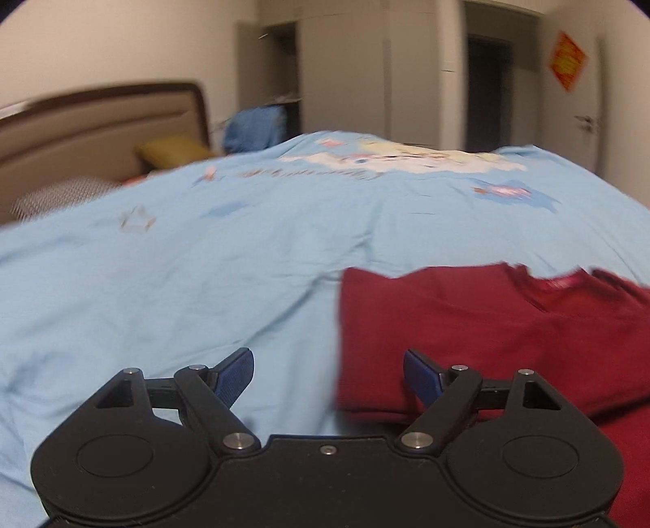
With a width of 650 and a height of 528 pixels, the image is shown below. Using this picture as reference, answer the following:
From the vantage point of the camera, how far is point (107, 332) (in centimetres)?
22.8

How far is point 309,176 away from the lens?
778mm

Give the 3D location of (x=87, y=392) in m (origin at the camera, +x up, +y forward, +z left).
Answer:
(-0.081, 0.156, 0.172)

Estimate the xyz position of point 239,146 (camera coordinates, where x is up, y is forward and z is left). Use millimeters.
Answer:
(1117, 2285, 741)

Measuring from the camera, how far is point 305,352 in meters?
0.210

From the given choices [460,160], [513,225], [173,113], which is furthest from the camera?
[173,113]

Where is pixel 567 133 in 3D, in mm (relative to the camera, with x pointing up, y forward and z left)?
(1137, 1597, -1864)

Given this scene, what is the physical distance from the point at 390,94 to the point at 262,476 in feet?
9.307

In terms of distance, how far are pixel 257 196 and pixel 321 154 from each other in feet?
1.980

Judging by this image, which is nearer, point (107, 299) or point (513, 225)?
point (107, 299)

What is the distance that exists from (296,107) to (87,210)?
8.907 feet

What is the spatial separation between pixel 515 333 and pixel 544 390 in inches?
5.38

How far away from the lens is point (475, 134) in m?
3.337

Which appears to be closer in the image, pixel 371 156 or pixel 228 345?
pixel 228 345

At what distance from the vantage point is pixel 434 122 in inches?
91.06

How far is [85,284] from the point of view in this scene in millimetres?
276

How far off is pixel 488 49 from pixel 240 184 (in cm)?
407.1

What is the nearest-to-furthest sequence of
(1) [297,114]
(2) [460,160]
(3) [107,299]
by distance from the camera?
(3) [107,299], (2) [460,160], (1) [297,114]

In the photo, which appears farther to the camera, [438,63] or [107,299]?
[438,63]

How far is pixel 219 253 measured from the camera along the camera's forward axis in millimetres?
373

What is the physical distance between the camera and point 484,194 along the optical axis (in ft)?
2.016

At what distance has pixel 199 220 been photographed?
1.602ft

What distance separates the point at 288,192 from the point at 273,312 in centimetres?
43.5
